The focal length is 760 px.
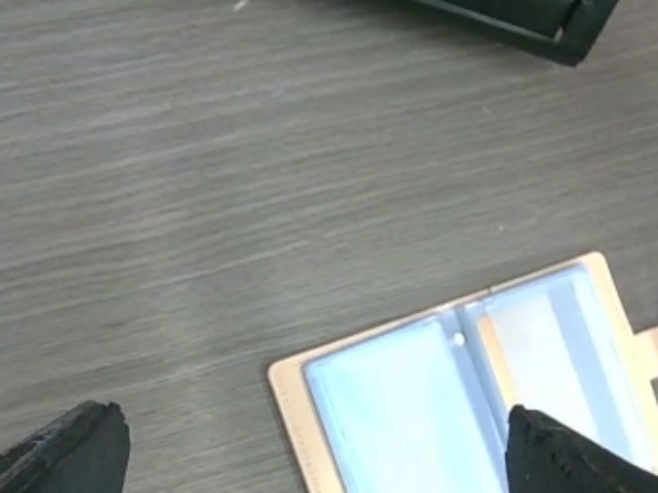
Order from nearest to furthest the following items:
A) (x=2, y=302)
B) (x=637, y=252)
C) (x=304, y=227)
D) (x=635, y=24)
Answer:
(x=2, y=302)
(x=304, y=227)
(x=637, y=252)
(x=635, y=24)

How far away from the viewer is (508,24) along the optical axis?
315mm

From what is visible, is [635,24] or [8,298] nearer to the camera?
[8,298]

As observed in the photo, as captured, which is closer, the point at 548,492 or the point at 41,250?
the point at 548,492

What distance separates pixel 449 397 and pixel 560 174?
4.46 inches

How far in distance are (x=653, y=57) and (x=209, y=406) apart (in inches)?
10.22

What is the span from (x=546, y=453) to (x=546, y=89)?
0.859 feet

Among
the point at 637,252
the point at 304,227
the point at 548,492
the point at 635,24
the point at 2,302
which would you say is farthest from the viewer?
the point at 635,24

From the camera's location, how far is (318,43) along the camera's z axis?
0.332 meters

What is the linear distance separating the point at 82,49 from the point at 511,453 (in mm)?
246

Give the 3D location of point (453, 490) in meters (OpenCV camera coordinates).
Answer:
(0.051, 0.099, 0.300)

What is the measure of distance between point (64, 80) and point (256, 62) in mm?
77

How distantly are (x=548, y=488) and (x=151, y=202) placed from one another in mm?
223

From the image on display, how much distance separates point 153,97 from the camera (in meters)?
0.313

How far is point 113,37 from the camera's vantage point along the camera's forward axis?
31.4 cm

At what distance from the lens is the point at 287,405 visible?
29.7 cm

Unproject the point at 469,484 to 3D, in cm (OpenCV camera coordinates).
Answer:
(5.7, 9.7, 30.2)

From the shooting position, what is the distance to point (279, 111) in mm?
323

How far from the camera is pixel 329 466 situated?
0.296m

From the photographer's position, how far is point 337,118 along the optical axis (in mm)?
327

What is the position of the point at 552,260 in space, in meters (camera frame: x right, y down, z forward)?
(0.098, 0.006, 0.335)

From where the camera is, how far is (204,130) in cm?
31.4

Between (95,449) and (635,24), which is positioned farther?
(635,24)
